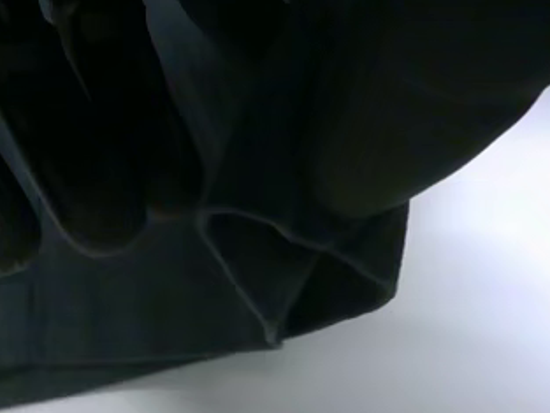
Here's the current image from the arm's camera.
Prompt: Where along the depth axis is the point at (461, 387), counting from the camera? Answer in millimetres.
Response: 240 millimetres

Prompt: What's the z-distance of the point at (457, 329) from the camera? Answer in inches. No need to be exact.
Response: 10 inches

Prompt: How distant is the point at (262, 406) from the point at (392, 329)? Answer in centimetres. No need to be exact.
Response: 5 centimetres

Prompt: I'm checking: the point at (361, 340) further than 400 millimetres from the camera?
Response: No

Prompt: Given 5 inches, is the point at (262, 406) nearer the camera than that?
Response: No

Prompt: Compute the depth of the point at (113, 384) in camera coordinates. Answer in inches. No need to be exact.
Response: 10 inches

